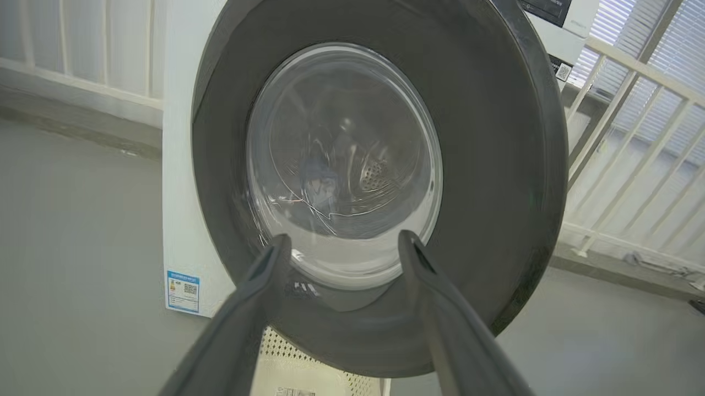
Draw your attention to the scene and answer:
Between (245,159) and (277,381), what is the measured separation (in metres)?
0.424

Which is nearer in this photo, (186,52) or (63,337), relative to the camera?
(186,52)

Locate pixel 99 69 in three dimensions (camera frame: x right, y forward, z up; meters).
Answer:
(-0.972, 0.992, 0.480)

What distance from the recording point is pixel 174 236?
0.482 m

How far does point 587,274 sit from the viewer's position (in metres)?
1.284

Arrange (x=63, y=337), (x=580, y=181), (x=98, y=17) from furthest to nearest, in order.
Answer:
(x=580, y=181) > (x=98, y=17) > (x=63, y=337)

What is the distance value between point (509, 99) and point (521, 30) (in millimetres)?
44

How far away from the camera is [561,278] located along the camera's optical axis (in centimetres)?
123.9

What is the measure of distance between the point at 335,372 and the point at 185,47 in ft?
2.089

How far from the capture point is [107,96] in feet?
3.510

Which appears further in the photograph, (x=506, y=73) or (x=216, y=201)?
(x=216, y=201)

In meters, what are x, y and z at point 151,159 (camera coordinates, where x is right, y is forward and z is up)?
(-0.819, 1.082, 0.136)

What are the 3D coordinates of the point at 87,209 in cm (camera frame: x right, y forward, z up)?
(-76.6, 75.4, -4.9)

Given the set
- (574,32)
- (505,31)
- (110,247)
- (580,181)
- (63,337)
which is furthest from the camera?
(580,181)

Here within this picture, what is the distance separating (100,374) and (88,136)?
39.56 inches

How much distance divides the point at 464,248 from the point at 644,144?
149.3 centimetres

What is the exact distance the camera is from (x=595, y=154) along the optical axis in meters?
1.158

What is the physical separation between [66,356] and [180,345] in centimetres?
17.9

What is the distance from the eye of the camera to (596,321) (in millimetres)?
1011

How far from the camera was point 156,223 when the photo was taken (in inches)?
30.89

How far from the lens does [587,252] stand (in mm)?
1352

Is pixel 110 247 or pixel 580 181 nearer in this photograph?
pixel 110 247

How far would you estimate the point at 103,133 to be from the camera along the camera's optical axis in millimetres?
1023
